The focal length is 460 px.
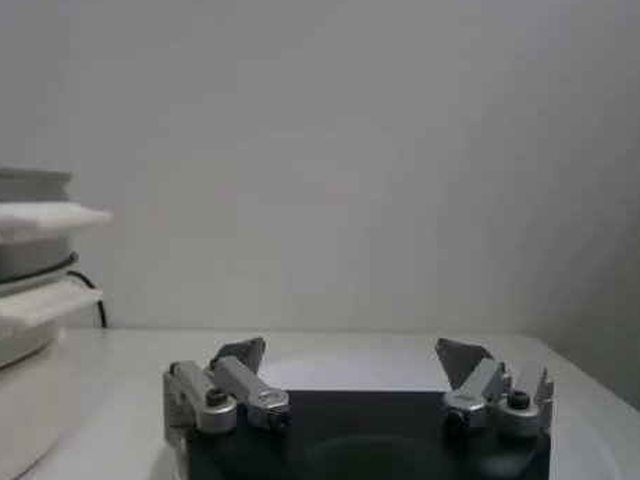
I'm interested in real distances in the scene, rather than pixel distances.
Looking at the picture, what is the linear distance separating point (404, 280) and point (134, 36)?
512mm

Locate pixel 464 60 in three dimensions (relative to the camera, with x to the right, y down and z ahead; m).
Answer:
(0.200, -0.249, 0.625)

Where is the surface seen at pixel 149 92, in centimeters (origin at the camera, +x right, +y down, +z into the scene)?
(-23.8, -20.6, 64.1)

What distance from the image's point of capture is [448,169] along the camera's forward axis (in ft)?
2.12

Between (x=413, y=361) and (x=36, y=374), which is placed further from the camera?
(x=413, y=361)

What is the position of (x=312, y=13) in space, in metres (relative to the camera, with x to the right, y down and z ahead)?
(-0.010, -0.311, 0.623)

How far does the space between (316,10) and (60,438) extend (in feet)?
1.90

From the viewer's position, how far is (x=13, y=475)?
1.060ft

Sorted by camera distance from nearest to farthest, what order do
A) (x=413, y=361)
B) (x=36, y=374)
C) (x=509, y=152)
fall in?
(x=36, y=374), (x=413, y=361), (x=509, y=152)

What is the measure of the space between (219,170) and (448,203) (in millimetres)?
332

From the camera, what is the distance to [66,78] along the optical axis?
0.64m

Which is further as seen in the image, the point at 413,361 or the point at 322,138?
the point at 322,138

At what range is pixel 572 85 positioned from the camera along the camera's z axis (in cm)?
62.9

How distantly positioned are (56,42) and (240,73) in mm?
259

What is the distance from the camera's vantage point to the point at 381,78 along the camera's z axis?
0.63m

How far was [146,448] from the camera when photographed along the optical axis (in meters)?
0.38

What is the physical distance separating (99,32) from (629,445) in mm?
779

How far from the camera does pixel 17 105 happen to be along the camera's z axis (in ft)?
2.12

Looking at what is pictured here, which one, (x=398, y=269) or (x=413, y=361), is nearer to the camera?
(x=413, y=361)

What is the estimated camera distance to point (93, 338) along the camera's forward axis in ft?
2.08

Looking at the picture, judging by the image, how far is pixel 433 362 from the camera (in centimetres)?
56.1

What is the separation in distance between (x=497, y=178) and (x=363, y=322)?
28.4cm

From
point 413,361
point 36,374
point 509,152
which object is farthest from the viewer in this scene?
point 509,152
